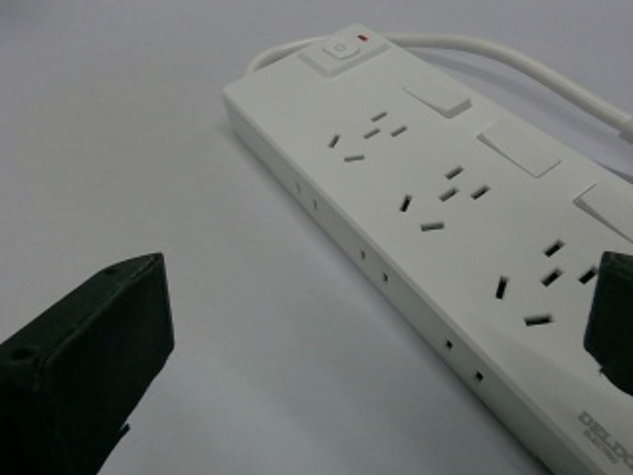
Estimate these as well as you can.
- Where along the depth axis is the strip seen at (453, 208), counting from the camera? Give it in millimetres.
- I'd estimate 149 mm.
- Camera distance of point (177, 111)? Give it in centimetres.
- Roughly 24.7 cm.
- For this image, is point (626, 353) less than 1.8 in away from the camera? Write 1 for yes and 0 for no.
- 0
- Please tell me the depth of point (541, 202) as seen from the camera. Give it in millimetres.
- Roughly 144 mm.
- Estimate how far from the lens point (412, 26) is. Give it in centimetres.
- Its depth is about 26.8 cm.
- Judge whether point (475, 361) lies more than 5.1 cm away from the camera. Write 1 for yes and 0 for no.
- 1
